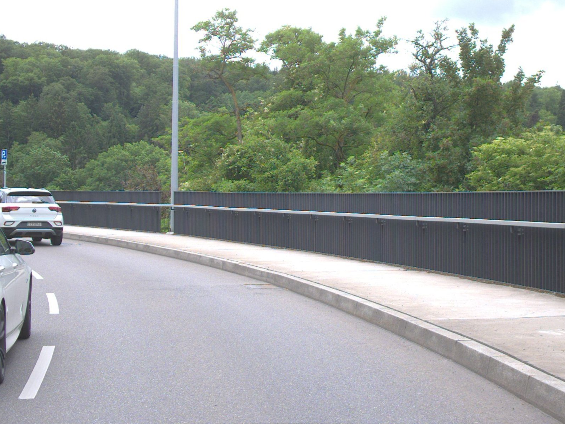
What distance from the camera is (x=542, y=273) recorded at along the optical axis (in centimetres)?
1608

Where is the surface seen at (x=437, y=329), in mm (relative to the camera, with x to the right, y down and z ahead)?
(1510, 1137, 11810)

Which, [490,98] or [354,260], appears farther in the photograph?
[490,98]

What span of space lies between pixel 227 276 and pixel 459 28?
1069cm

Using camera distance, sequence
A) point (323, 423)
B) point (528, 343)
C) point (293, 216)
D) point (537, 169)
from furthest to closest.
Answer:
point (293, 216) → point (537, 169) → point (528, 343) → point (323, 423)

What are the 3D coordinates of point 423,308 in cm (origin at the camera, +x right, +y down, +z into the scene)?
(161, 110, 1383)

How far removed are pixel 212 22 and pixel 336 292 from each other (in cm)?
3287

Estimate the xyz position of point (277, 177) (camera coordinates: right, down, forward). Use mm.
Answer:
(-150, -1064, 37201)

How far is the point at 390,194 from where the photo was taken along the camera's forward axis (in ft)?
89.0

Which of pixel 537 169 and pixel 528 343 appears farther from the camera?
pixel 537 169

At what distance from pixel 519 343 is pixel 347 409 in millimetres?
2626

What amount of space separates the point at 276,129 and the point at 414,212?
55.5ft

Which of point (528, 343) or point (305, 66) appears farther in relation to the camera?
point (305, 66)

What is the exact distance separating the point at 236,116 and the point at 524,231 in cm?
3381

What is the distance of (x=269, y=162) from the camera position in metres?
37.4

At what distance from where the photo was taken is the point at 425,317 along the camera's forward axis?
42.6ft

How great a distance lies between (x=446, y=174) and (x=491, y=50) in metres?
3.06

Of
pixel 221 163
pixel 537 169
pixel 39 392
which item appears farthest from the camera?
pixel 221 163

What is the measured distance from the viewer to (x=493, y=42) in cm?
2711

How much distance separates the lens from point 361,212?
24288 mm

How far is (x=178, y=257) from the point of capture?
27348 mm

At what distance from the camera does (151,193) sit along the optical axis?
39.4 meters

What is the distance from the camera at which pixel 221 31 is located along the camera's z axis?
47775mm
